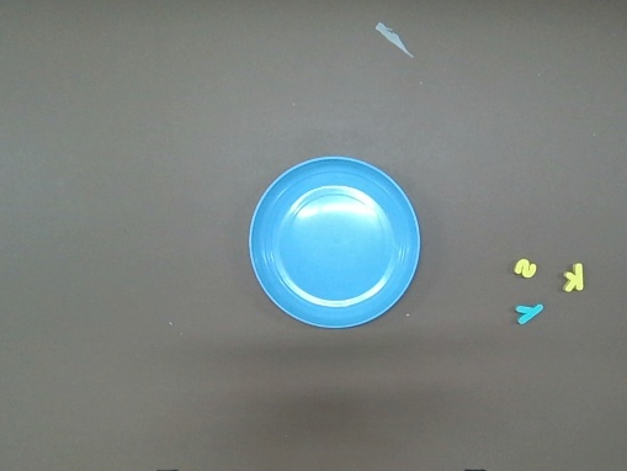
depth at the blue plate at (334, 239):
57 cm.
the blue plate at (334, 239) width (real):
20 cm.
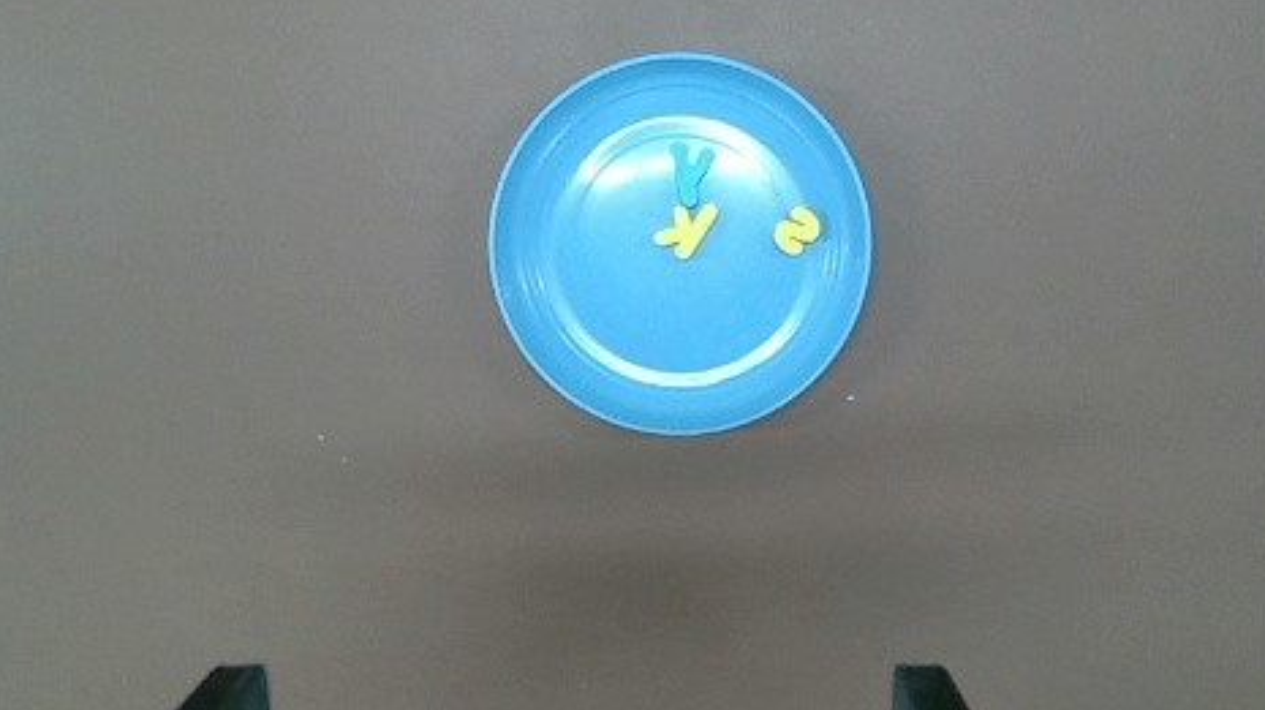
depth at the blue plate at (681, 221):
55 cm.
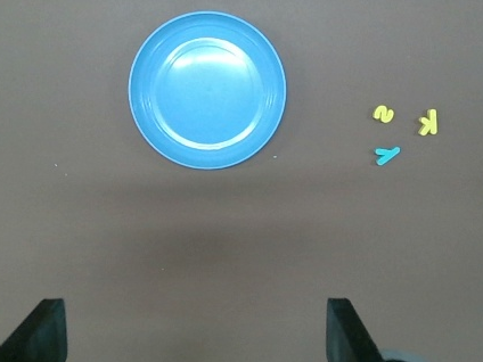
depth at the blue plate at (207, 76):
56 cm.
